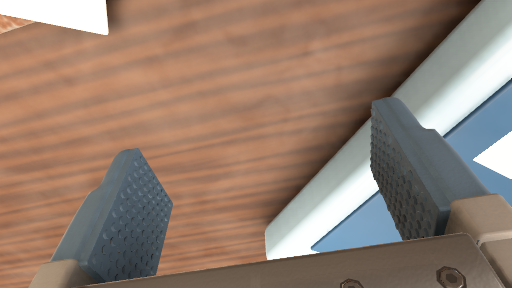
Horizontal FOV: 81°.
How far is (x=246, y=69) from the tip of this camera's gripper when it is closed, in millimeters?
102

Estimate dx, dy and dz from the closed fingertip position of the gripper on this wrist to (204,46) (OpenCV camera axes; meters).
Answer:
(-0.036, -0.072, 0.071)

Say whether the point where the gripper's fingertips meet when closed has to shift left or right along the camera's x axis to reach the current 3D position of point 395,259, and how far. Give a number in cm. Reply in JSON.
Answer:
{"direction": "right", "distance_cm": 2.6}

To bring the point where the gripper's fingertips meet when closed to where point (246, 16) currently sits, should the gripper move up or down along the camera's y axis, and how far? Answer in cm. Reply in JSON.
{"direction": "up", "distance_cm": 8.7}

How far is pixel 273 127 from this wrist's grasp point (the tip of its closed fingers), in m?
0.118

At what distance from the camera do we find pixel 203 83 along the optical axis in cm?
22.0

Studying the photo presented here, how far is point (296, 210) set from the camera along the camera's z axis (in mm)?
274

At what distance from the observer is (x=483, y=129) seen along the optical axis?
0.182 meters

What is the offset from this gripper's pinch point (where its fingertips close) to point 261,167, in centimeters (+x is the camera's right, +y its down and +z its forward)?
(0.4, 1.5, 14.4)

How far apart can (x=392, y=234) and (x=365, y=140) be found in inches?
3.65

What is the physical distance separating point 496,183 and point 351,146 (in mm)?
103

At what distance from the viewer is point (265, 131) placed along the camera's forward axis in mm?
249

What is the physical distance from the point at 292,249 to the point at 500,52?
0.684ft

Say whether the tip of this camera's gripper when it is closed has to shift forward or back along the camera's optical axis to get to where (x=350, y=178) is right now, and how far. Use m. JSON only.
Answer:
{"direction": "forward", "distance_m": 0.092}

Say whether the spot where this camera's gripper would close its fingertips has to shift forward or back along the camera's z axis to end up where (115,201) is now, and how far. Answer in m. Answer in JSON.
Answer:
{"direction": "back", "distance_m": 0.028}

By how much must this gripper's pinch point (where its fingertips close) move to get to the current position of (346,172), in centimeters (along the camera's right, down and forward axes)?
(6.7, 1.5, 9.8)

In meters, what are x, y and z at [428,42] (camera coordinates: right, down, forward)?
(0.117, -0.069, 0.204)

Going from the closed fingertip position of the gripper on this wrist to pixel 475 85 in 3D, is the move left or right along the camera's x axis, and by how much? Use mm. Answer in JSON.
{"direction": "right", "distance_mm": 121}

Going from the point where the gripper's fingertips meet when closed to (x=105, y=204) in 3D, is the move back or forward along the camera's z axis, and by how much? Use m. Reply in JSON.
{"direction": "back", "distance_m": 0.029}

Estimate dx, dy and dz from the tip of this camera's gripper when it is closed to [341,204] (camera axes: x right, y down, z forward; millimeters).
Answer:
(65, 41, 102)
